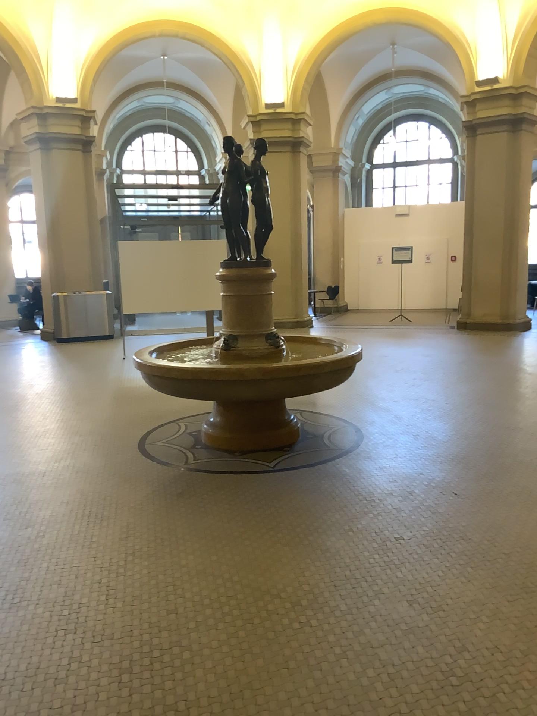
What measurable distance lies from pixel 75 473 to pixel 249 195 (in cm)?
256

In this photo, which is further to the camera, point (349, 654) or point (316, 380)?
point (316, 380)

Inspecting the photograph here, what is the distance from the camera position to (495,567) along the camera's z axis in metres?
2.93

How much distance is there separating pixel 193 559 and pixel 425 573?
117cm

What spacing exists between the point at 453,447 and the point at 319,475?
120cm

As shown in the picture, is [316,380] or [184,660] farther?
[316,380]

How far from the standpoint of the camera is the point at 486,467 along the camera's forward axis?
427 centimetres

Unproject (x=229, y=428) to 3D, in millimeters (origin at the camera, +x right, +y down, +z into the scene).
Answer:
(-314, 643, 4902)

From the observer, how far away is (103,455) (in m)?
4.73

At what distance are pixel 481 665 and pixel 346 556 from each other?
3.07 feet

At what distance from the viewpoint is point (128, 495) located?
12.9 ft

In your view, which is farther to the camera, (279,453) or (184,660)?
(279,453)

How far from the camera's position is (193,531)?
3.41 m

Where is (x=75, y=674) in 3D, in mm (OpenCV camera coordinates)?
(-729, 1232, 2256)

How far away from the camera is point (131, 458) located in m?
4.67

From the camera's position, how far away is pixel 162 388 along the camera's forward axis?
4.55 metres

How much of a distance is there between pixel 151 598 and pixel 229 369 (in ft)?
6.34

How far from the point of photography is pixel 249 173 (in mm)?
4871

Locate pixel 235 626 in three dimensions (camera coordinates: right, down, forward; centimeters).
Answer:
(-14, 117, 251)

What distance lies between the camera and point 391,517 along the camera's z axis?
3531 millimetres

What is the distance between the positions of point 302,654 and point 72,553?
144 centimetres
